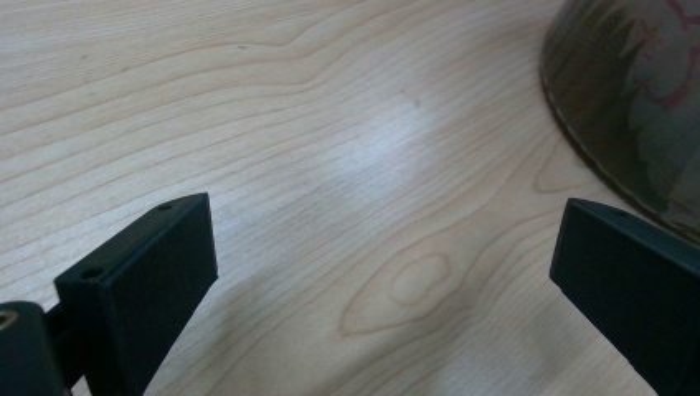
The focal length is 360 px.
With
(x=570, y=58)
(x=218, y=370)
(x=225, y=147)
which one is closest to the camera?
(x=218, y=370)

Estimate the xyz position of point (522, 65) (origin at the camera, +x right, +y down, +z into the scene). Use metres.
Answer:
(0.089, -0.068, 0.181)

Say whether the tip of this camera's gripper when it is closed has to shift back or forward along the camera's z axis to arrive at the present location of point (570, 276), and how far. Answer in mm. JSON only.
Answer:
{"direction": "back", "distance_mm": 25}

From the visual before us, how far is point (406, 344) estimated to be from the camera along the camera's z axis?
0.363 feet

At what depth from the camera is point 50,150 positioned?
0.405 ft

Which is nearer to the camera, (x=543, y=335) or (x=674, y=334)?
(x=674, y=334)

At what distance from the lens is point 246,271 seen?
0.114 m

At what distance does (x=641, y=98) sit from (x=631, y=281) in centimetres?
9.4

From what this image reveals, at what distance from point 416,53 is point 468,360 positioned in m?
0.137

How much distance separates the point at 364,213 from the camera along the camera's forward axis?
13.0cm

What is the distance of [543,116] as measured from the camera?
16.6 centimetres

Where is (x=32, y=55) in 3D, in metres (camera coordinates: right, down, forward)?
(-0.125, -0.056, 0.140)

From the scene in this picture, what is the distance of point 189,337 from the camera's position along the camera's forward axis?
0.103m

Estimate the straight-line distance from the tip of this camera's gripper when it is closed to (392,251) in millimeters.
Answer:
18

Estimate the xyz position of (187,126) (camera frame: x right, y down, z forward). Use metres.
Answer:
(-0.061, -0.027, 0.136)

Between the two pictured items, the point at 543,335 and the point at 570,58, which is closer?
the point at 543,335

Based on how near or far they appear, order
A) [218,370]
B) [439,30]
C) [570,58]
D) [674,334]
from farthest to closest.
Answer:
[439,30] > [570,58] > [218,370] > [674,334]

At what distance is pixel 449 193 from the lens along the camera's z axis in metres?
0.139

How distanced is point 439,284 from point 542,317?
3.7cm

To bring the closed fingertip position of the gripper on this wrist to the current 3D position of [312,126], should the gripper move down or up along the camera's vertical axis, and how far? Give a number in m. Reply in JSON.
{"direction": "up", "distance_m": 0.035}

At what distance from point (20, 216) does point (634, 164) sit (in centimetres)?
22.0

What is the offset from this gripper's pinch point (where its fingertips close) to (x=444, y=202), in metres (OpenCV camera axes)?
(0.026, -0.005, 0.024)

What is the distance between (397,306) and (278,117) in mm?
85

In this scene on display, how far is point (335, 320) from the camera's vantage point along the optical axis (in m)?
0.111

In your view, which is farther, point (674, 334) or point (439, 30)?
point (439, 30)

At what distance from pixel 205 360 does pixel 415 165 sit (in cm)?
9.9

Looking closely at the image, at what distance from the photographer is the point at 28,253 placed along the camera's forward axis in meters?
0.107
